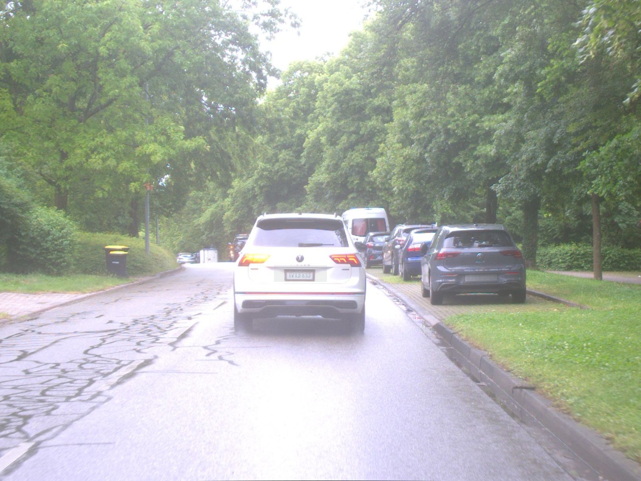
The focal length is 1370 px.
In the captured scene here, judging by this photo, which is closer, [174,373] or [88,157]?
[174,373]

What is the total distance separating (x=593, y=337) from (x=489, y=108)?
3439 cm

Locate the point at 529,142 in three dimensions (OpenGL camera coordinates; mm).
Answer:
(6442, 3005, -42354)

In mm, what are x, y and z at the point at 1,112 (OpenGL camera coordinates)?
(-10428, 4166, -44766)

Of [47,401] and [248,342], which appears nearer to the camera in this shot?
[47,401]

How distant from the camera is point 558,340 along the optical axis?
1513 cm

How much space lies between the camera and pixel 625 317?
1872cm

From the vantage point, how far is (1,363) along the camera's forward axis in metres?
15.7

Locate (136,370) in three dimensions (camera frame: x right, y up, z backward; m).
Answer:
(-1.92, -1.35, -14.34)

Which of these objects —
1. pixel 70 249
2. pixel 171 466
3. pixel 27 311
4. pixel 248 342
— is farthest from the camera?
pixel 70 249

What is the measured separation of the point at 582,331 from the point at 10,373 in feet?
23.1

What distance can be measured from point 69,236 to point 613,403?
29.7m

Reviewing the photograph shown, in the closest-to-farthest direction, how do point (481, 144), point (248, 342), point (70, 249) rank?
point (248, 342) → point (70, 249) → point (481, 144)

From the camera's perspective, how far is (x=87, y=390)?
12655mm

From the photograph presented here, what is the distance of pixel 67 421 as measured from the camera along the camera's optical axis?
1050 centimetres

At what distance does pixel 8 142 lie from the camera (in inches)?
1562

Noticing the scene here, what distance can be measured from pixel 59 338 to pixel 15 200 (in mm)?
17027

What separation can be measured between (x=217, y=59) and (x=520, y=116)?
1002 cm

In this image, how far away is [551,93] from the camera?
43048 mm

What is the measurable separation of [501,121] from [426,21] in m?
21.7

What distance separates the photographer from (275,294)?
1771 cm

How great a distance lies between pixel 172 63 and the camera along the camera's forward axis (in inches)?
1880

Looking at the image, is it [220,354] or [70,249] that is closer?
[220,354]
